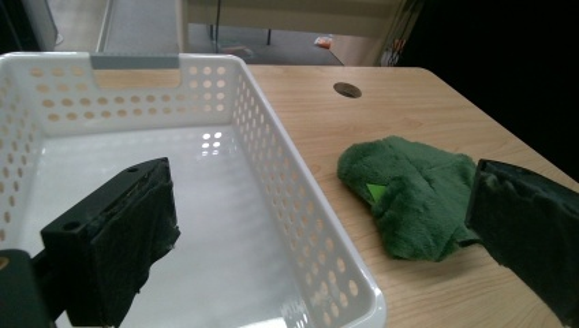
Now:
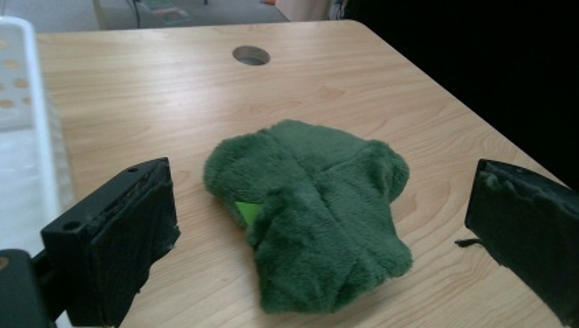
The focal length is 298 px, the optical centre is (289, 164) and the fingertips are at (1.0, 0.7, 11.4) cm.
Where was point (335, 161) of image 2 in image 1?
[436, 164]
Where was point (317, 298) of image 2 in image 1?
[430, 247]
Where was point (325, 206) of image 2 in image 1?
[433, 191]
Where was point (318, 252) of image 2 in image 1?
[431, 217]
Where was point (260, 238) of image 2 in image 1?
[386, 208]
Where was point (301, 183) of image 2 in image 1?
[414, 175]
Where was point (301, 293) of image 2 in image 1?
[419, 242]
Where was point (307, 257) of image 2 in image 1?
[423, 220]
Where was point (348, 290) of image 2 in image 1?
[453, 243]
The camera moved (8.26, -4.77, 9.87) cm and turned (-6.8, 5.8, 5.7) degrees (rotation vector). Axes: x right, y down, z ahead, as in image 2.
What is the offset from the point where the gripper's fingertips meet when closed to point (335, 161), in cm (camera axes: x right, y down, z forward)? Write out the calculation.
In image 1: (436, 164)
Lens distortion: small
Corrected for the turn = (436, 164) rotated by (6.8, -5.8, -5.7) degrees = (399, 117)
Parallax in x = 399 - 335 = 64 px
Pixels from centre = 399 - 289 = 110 px
Depth = (focal length * move right - pixels from centre * move ahead) / parallax = (298 * 8.26 - 110 * 9.87) / 64 = (2461.48 - 1085.7) / 64 = 1375.78 / 64 = 21.5 cm
Right of the camera = (x - centre x) * depth / focal length = (335 - 289) * 21.5 / 298 = 3.3 cm
Down from the camera = (y - centre y) * depth / focal length = (161 - 164) * 21.5 / 298 = -0.2 cm
Offset = (right, down, depth) - fingertips = (3.3, -0.2, 21.5) - (1.0, 0.7, 11.4) = (2.3, -0.9, 10.1) cm
Between the fingers? no
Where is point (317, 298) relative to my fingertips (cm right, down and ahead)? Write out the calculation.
In image 1: (430, 247)
Lens distortion: small
Corrected for the turn = (430, 247) rotated by (6.8, -5.8, -5.7) degrees = (397, 195)
Parallax in y = 195 - 298 = -103 px
Pixels from centre = 195 - 164 = 31 px
Depth = (focal length * move down - pixels from centre * move ahead) / parallax = (298 * (-4.77) - 31 * 9.87) / (-103) = (-1421.46 - 305.97) / (-103) = -1727.43 / (-103) = 16.8 cm
Right of the camera = (x - centre x) * depth / focal length = (317 - 289) * 16.8 / 298 = 1.6 cm
Down from the camera = (y - centre y) * depth / focal length = (298 - 164) * 16.8 / 298 = 7.6 cm
Offset = (right, down, depth) - fingertips = (1.6, 7.6, 16.8) - (1.0, 0.7, 11.4) = (0.6, 6.9, 5.4) cm
Between the fingers? no
